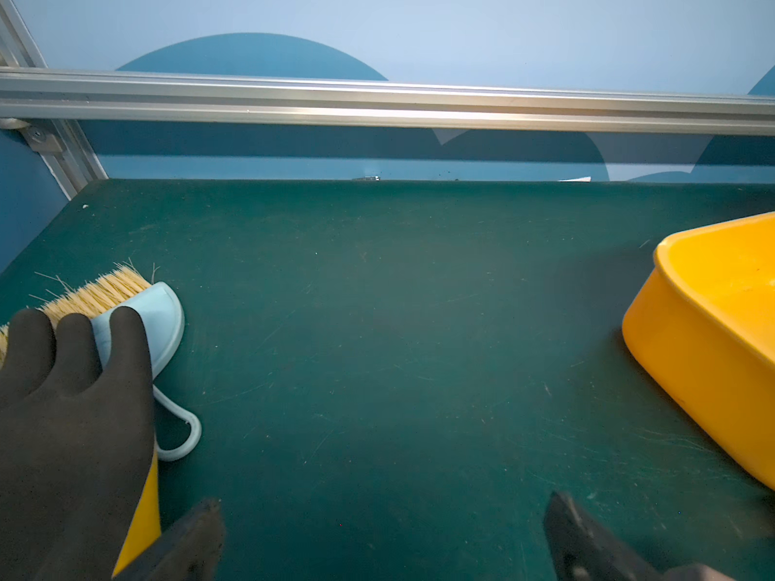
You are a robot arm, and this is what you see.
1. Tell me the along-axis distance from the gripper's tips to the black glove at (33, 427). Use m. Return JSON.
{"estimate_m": 0.040}
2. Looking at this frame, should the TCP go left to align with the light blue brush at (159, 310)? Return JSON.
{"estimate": true}
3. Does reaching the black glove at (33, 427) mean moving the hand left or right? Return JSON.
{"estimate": "left"}
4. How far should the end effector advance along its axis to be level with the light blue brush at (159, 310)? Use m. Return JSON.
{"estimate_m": 0.122}
